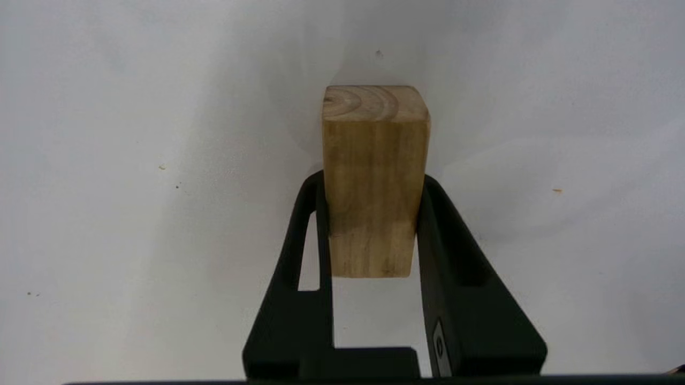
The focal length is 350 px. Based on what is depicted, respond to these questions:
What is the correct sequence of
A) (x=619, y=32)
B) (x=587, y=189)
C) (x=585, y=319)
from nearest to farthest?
(x=619, y=32), (x=587, y=189), (x=585, y=319)

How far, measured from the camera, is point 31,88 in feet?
0.394

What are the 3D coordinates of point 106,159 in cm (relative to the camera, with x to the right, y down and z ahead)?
(-9.6, -1.5, 13.6)

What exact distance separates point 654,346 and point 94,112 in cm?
30.0

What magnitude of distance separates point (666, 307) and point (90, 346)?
12.92 inches

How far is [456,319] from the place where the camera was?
0.069m

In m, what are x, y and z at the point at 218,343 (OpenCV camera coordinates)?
(-0.078, 0.088, 0.206)

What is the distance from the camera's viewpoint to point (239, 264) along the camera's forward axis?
16.7cm

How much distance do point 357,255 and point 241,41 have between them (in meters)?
0.079

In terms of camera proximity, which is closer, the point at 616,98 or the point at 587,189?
the point at 616,98

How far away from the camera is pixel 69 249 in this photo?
165 mm

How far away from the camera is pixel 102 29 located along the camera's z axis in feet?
0.356

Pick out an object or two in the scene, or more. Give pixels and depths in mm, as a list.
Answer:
- arched block (374, 176): 100 mm

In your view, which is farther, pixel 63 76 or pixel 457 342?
pixel 63 76

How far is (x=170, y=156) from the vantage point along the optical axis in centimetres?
13.4

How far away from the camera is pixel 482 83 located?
11.4 centimetres

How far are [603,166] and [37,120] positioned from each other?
0.702 feet

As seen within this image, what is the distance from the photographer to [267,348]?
2.56 inches
